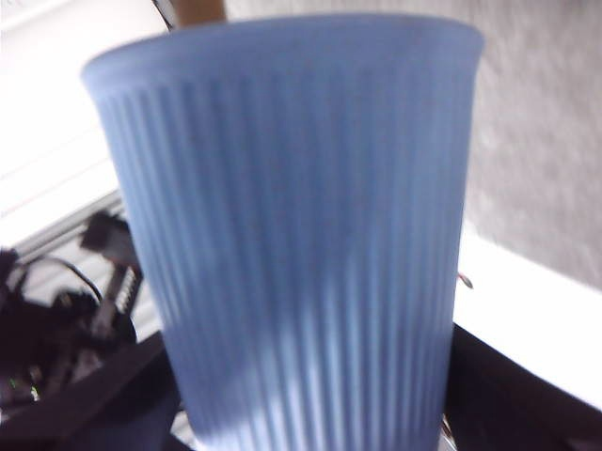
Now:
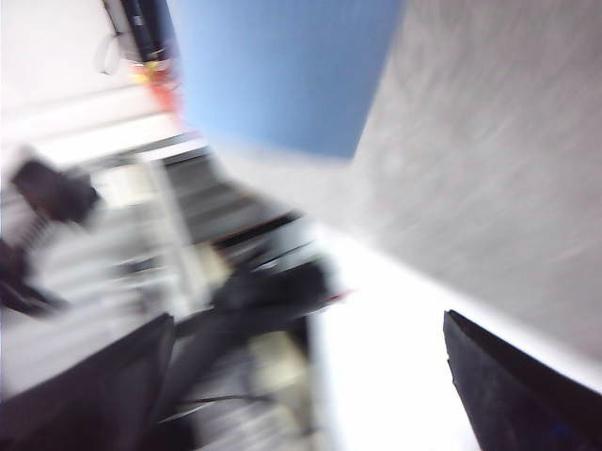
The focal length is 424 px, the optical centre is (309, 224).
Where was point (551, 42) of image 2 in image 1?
out of view
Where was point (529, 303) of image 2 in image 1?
out of view
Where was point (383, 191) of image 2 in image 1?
[495, 164]
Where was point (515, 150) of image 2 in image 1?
out of view
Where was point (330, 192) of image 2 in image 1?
hidden
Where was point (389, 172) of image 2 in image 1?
[500, 142]
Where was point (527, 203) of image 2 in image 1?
out of view
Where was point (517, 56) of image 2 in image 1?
out of view
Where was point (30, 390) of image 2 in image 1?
on the gripper
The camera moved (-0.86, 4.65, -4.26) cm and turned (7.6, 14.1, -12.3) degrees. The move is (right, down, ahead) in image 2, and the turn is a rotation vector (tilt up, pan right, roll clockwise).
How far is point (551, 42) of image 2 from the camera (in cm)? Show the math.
Same point in image 1: out of view, so can't triangulate
Depth: about 19.8 cm
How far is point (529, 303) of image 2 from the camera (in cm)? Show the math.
Same point in image 1: out of view, so can't triangulate
Depth: about 25.6 cm
